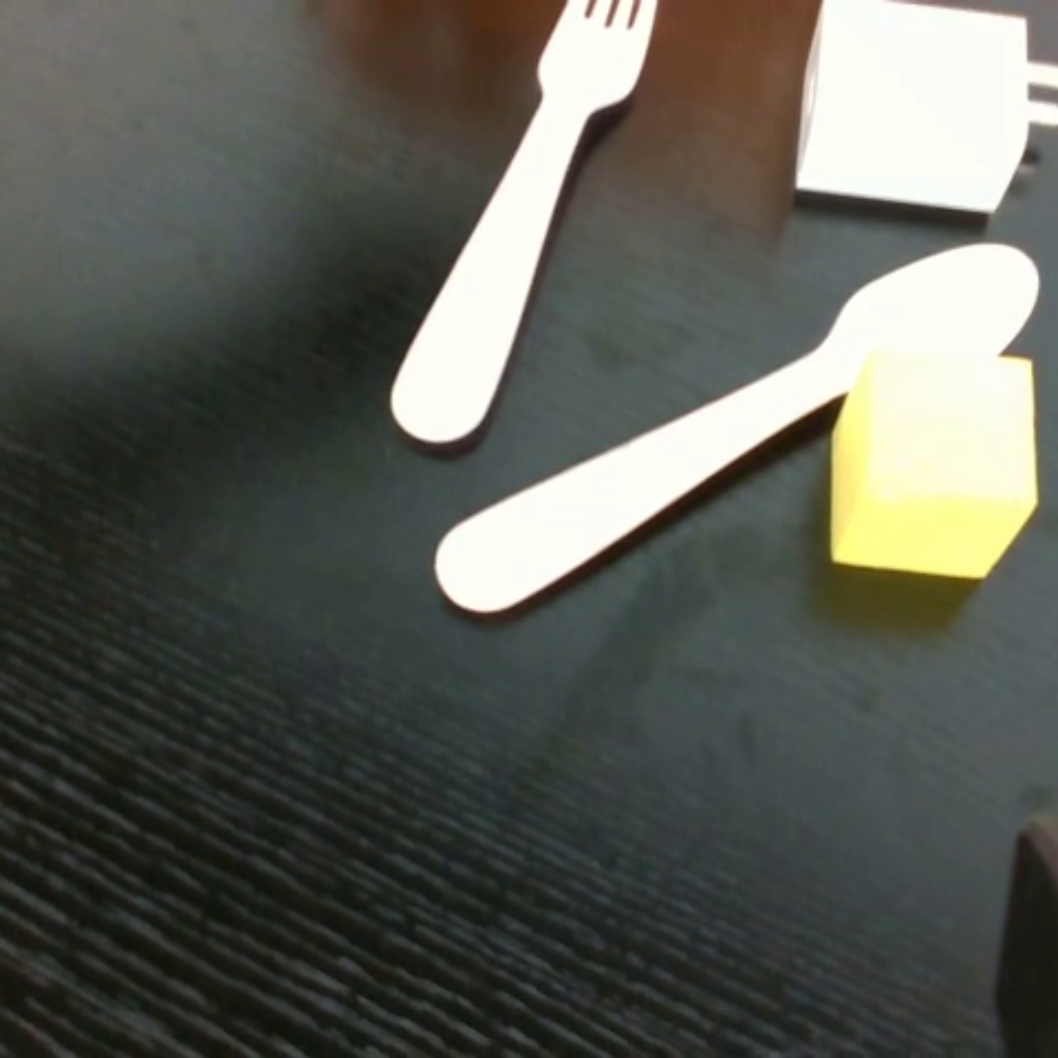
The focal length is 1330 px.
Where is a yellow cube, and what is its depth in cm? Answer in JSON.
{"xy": [937, 430], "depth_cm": 27.7}
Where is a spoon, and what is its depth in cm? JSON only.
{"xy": [962, 303], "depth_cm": 33.3}
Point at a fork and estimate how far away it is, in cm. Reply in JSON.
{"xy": [594, 56], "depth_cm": 36.4}
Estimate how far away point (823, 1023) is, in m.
0.26
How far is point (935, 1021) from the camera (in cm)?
26.0
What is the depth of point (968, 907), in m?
0.27
